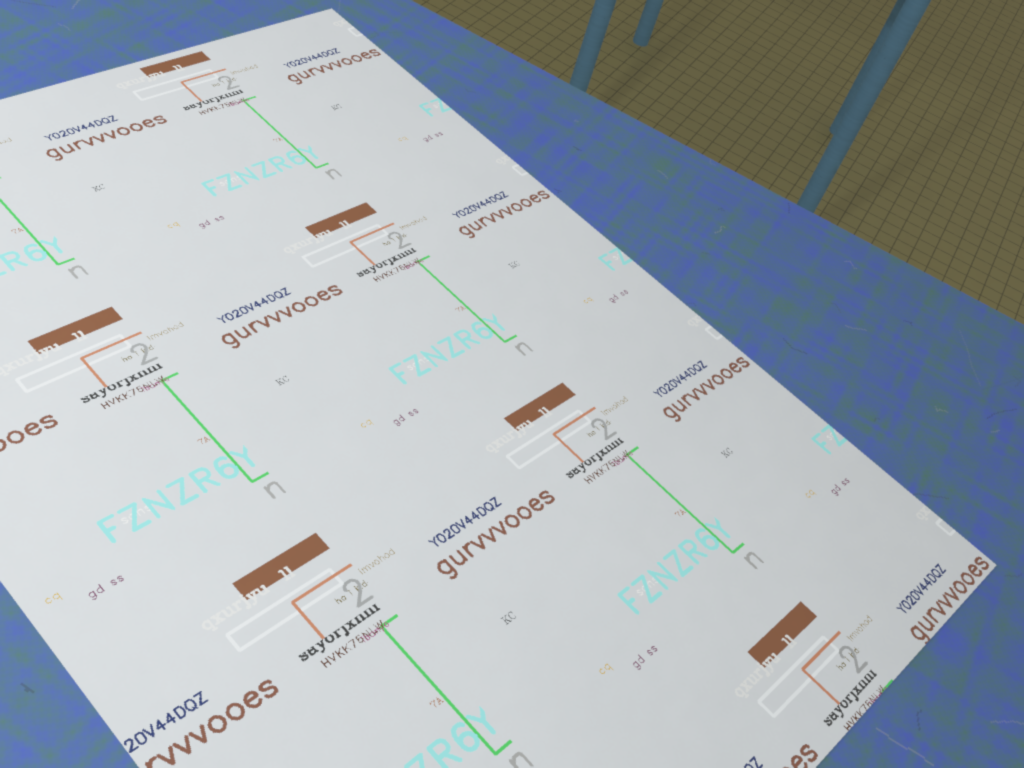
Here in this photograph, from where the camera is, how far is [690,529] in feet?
1.00

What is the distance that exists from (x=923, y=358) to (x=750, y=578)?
0.12 m

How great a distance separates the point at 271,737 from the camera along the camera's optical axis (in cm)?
24.1

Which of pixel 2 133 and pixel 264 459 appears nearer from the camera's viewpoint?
pixel 264 459

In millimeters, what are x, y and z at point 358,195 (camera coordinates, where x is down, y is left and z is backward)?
(-59, 48, -362)

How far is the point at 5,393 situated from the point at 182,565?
66mm

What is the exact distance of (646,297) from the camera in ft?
1.19

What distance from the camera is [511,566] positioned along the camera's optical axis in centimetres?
28.3

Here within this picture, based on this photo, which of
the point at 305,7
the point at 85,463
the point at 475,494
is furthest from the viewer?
the point at 305,7

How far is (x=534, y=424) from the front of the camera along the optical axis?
31.6 centimetres

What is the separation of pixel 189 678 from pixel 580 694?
0.09 m

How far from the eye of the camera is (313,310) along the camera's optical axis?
325 millimetres

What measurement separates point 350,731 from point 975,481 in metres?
0.20

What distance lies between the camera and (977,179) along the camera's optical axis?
2.01m

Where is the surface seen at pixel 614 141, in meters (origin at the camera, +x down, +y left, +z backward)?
(-0.087, -0.037, -0.414)

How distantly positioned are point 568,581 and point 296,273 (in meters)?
0.12

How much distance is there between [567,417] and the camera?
0.32 m

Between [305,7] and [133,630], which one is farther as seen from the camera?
[305,7]

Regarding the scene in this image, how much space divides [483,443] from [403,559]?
0.04 m

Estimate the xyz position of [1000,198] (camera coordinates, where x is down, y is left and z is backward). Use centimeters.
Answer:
(-31.9, -84.1, -198.4)

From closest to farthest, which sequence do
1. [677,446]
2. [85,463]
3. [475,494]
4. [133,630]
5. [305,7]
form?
[133,630], [85,463], [475,494], [677,446], [305,7]

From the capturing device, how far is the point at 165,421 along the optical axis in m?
0.29

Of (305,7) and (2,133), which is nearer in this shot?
(2,133)
